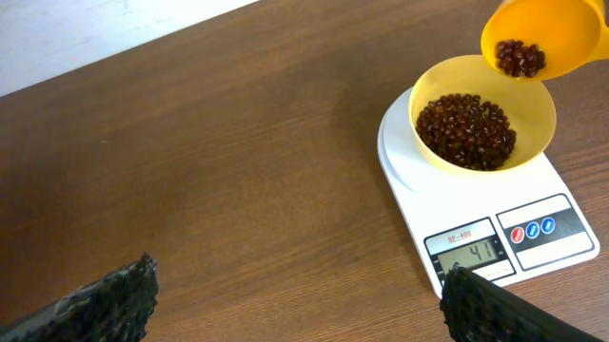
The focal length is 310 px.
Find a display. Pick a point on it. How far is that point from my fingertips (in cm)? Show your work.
Where the fingertips would meet: at (301, 280), depth: about 9.5 cm
Display: at (474, 255), depth: about 29.1 cm
Forward = object depth - fingertip depth = 29.1 - 9.5 = 19.6 cm
Right of the fingertips: about 16.2 cm
Down from the fingertips: about 4.6 cm
Straight-line distance = sqrt(forward^2 + right^2 + down^2) = sqrt(19.6^2 + 16.2^2 + 4.6^2) = 25.8 cm
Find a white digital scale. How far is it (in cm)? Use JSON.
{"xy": [501, 224], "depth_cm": 29.4}
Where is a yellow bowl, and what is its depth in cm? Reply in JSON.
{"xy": [461, 75], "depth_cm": 30.6}
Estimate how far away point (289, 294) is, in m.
0.32
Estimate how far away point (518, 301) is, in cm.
7.1
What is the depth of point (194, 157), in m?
0.41
